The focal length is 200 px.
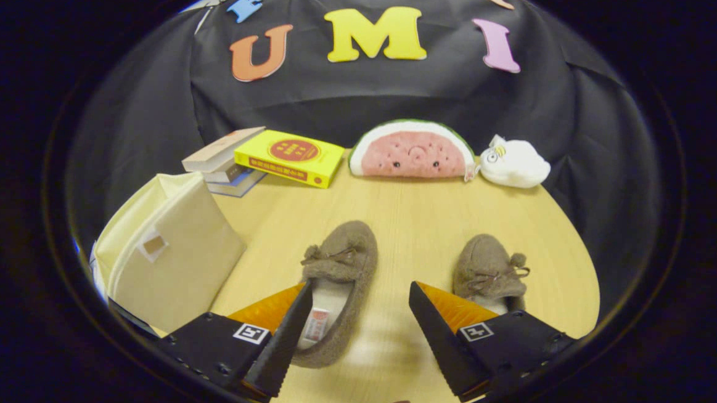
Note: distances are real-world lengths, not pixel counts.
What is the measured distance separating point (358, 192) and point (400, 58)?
568 millimetres

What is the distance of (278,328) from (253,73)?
95.6cm

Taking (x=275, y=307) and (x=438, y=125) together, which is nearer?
(x=275, y=307)

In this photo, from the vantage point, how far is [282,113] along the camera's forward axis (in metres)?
0.698

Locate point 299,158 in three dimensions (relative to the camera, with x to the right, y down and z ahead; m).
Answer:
(-0.145, -0.120, 0.464)

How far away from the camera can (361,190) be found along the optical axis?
1.466 ft

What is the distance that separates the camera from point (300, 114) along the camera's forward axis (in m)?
0.694

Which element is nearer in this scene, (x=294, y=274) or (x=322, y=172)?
(x=294, y=274)

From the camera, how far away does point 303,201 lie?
0.422m

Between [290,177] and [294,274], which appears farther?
[290,177]

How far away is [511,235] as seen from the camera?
0.282 metres

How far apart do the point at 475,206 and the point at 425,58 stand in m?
0.596

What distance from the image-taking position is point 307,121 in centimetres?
71.0

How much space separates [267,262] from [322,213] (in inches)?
6.00

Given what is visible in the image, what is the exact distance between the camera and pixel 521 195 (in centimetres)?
39.3

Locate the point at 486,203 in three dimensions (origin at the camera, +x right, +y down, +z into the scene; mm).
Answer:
(282, 7, 375)

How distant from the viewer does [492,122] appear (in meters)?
0.577

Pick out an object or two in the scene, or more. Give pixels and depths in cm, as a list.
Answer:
- white plush (513,162): 36.0 cm
- wooden table (410,212): 36.7 cm
- yellow book (290,158): 45.4 cm
- watermelon plush (411,150): 42.1 cm
